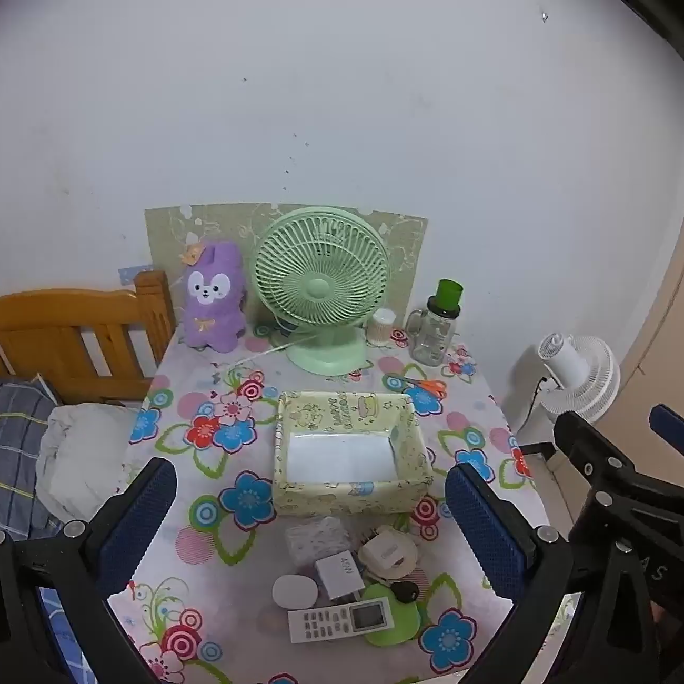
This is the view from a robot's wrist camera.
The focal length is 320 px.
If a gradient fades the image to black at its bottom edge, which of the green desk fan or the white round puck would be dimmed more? the white round puck
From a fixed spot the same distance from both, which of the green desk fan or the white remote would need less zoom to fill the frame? the green desk fan
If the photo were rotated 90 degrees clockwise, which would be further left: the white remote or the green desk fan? the white remote
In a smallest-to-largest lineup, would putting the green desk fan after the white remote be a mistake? no
